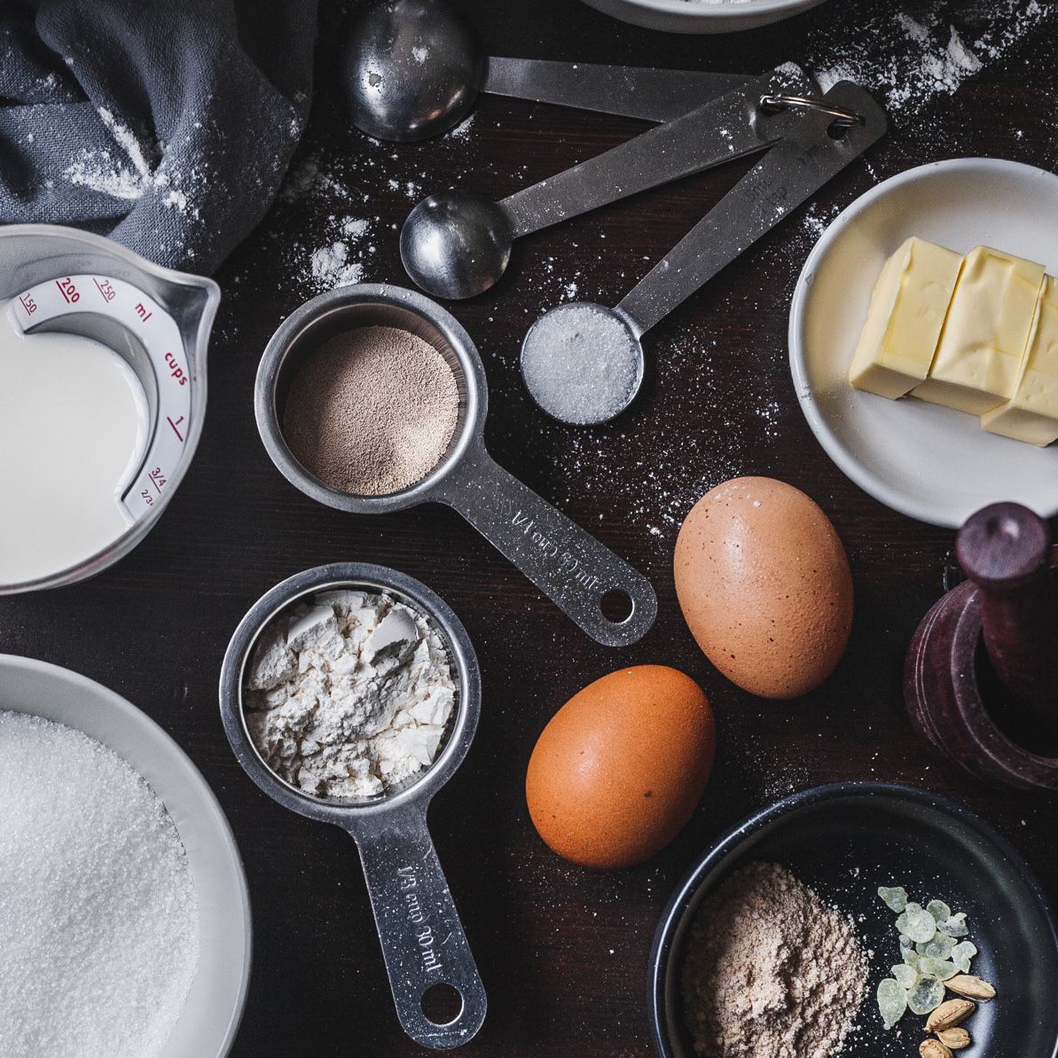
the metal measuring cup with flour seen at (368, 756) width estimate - 0.057 meters.
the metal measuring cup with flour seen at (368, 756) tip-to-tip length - 0.125 meters.
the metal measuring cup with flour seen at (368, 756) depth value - 0.404 meters.
